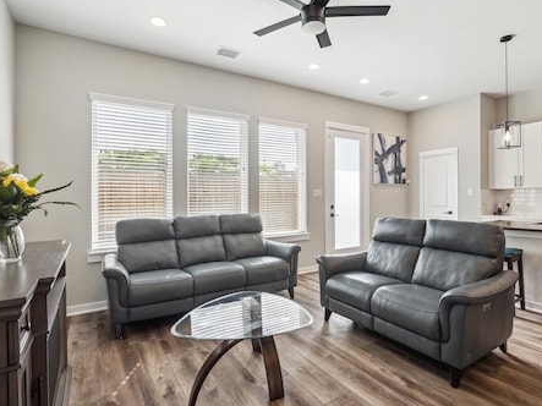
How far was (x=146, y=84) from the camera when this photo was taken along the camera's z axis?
413 centimetres

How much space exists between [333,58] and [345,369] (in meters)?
3.56

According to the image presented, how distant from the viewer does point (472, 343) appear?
2.06 meters

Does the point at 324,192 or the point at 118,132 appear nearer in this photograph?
the point at 118,132

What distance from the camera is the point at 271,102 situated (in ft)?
16.3

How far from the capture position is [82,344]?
298 centimetres

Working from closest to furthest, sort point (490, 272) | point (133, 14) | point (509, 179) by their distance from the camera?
point (490, 272), point (133, 14), point (509, 179)

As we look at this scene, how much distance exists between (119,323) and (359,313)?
2138 mm

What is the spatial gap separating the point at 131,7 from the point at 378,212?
15.9 ft

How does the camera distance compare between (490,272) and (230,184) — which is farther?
(230,184)

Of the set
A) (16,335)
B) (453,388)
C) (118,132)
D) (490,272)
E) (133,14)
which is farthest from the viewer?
(118,132)

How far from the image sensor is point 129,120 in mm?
4058

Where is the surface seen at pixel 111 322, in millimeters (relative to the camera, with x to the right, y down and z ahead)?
(-1414, 1080, 3093)

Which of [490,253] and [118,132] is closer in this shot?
[490,253]

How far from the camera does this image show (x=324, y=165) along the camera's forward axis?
5.45 meters

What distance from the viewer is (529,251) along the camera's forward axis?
3.26 metres

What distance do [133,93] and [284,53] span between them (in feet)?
6.07

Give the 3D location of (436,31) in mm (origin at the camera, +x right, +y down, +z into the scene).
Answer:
(1771, -1830, 3369)

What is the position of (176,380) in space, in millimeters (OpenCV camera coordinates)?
(-642, 1242, 2337)

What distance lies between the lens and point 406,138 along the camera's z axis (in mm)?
6514

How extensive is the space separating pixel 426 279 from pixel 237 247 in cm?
227

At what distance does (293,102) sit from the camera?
204 inches

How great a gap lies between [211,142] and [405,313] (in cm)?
327
